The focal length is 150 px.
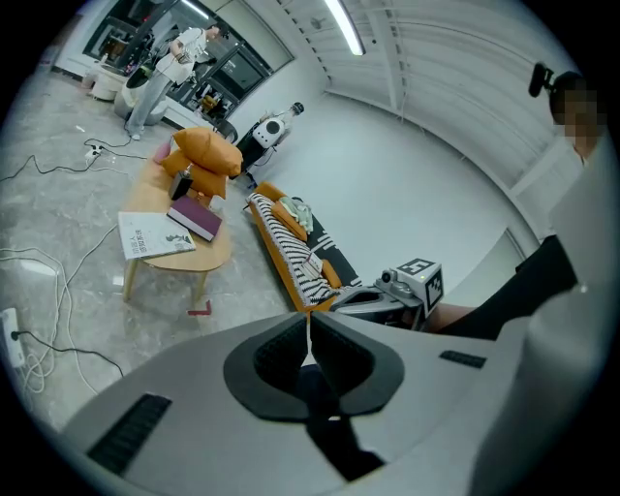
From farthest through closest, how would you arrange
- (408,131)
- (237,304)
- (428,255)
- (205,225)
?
1. (408,131)
2. (428,255)
3. (237,304)
4. (205,225)

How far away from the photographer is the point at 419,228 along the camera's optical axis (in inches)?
54.86

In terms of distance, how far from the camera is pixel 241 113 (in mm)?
2258

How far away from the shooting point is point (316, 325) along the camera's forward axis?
9.6cm

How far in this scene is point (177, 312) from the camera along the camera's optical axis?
608 mm

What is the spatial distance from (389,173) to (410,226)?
0.761 meters

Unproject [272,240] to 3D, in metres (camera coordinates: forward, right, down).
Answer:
(1.447, -0.350, -0.028)

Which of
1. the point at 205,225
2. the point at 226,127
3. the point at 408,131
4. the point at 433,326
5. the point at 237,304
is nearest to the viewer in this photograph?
the point at 433,326

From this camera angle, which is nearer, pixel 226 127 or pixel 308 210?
pixel 308 210

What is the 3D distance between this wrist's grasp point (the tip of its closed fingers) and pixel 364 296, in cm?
15.8

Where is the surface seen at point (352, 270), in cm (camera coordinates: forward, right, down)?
(163.3, 51.6, 31.6)

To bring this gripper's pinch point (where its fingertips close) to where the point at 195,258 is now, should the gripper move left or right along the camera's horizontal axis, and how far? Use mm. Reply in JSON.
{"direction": "left", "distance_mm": 435}

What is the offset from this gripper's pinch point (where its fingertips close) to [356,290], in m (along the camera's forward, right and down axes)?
(0.133, 0.077, 0.029)

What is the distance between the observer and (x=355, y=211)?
182.1 cm

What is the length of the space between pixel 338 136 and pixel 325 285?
2466 millimetres

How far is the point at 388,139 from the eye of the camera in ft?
5.694

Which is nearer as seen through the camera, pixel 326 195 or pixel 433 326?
pixel 433 326

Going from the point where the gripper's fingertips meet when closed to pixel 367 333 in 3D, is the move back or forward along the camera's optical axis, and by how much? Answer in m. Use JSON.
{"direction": "back", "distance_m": 0.040}

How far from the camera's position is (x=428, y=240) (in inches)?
52.12

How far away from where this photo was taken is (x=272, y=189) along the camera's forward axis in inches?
73.23

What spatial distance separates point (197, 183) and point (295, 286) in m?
1.026

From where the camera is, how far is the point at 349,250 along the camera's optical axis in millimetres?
1751

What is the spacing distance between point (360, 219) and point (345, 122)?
196.4 cm

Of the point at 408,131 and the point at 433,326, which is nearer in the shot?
the point at 433,326

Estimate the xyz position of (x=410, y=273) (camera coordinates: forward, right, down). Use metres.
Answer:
(0.208, 0.168, 0.049)

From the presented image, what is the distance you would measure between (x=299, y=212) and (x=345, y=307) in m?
1.631

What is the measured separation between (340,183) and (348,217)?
55.9 centimetres
